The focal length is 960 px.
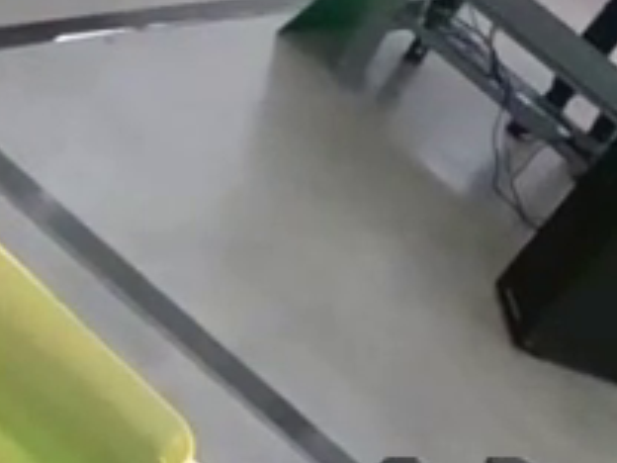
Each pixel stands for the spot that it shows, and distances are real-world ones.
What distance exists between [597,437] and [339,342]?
29.00 inches

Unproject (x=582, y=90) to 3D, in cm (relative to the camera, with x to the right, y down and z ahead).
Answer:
(74.6, -37.7, 261.7)

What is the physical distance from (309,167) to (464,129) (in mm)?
894

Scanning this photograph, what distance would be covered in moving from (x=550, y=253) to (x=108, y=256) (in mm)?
1127

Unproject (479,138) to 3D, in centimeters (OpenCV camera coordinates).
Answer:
(58.3, -31.1, 328.7)

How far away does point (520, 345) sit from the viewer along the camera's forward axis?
244.3 cm

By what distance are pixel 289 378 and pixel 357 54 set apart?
59.70 inches

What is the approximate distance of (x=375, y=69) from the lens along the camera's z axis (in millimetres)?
3271

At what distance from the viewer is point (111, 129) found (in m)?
2.261

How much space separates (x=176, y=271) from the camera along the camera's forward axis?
1.998 metres

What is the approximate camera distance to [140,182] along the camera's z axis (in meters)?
2.162

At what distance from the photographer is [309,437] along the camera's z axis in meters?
1.811

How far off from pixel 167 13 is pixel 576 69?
3.784ft

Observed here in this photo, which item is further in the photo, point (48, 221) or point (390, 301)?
point (390, 301)

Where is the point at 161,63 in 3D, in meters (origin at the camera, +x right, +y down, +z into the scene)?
(-0.372, -0.427, 2.603)

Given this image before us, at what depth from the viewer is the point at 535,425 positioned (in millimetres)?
2225

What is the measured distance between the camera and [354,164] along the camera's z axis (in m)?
2.712

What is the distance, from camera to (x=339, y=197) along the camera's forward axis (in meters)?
2.549

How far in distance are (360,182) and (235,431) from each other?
1.080 metres
